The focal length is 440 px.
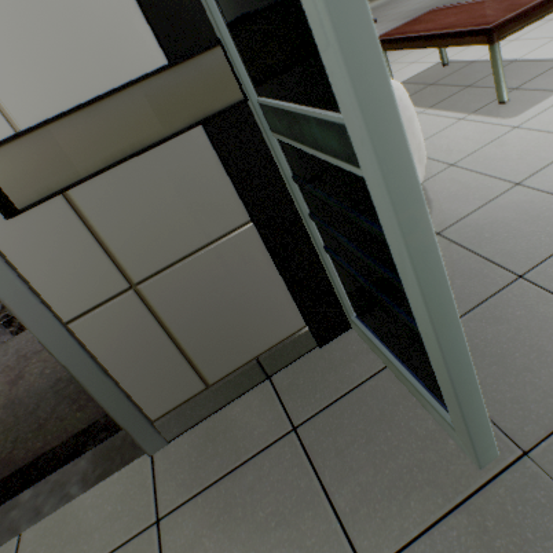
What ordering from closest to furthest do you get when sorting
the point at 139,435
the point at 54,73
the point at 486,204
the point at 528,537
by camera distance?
the point at 528,537 < the point at 54,73 < the point at 139,435 < the point at 486,204

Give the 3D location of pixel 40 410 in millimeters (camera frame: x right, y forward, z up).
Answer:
(-1117, 2294, -629)

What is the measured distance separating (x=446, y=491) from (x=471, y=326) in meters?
0.58

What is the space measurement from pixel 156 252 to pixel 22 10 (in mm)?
714

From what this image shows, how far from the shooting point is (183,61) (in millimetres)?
1183

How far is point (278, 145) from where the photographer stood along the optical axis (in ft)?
4.40

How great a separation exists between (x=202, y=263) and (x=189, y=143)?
40cm

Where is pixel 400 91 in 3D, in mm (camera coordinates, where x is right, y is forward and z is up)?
(614, 2043, 912)

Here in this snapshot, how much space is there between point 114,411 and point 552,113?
279 centimetres

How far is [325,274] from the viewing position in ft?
5.37

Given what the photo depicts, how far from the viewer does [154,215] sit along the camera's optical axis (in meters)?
1.39

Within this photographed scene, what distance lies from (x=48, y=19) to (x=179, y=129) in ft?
1.30

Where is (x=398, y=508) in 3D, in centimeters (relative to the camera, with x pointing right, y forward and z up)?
(32, 118, -60)

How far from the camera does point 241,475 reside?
1.48m

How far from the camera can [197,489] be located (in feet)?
4.99

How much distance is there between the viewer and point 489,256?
5.74ft

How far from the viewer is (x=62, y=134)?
1.18m

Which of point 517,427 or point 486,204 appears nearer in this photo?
point 517,427

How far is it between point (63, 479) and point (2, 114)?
1367 millimetres

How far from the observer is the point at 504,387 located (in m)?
1.29

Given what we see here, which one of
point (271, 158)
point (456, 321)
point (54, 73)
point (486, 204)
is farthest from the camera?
point (486, 204)

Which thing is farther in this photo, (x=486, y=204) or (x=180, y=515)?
(x=486, y=204)

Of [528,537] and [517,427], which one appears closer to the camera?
[528,537]
